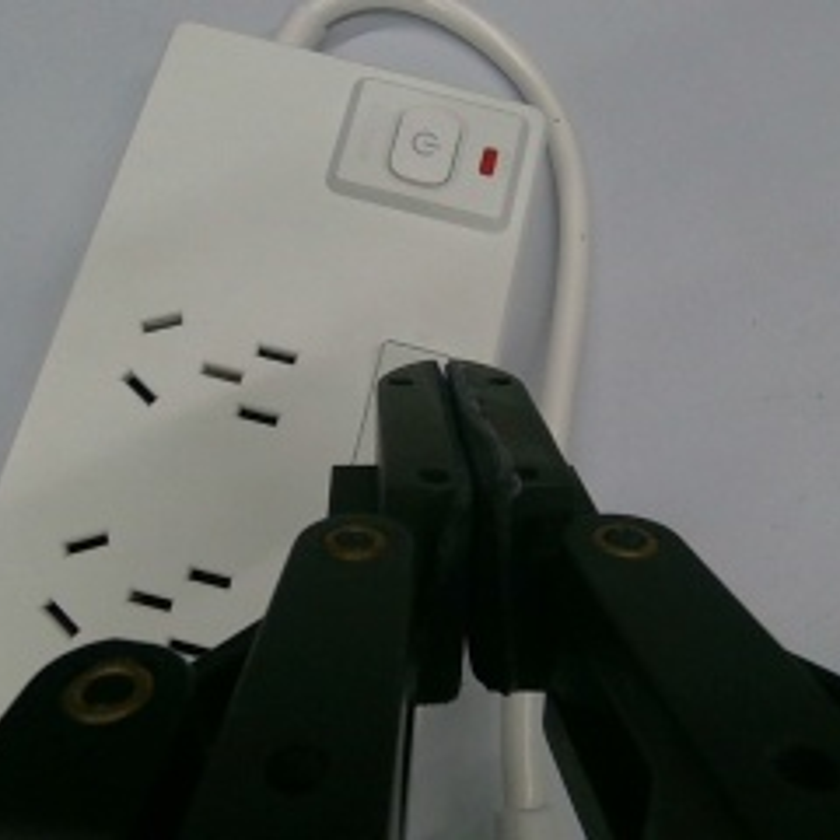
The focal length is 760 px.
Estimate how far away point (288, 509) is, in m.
0.138
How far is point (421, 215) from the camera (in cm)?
15.5
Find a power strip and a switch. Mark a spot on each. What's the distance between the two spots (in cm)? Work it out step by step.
Power strip: at (229, 278), depth: about 15.0 cm
Switch: at (425, 145), depth: about 15.7 cm
Offset across the image: about 4.8 cm
Depth offset = 15.7 - 15.0 = 0.7 cm
Straight-line distance = sqrt(offset across the image^2 + depth offset^2) = sqrt(4.8^2 + 0.7^2) = 4.9 cm
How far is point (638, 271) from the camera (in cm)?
18.1
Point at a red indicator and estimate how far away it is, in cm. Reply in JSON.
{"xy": [491, 166], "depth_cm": 15.7}
